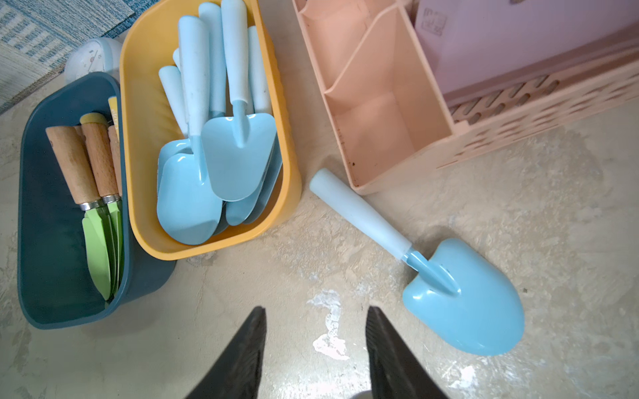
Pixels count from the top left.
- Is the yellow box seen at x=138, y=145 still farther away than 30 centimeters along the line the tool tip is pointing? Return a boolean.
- False
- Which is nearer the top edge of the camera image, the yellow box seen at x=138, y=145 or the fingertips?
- The yellow box seen at x=138, y=145.
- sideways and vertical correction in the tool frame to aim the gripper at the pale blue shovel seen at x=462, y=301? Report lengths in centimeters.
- Right by 11.4 centimeters, down by 5.8 centimeters.
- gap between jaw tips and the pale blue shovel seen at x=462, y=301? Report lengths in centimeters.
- 14.2 centimeters.
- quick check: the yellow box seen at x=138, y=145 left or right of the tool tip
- Left.
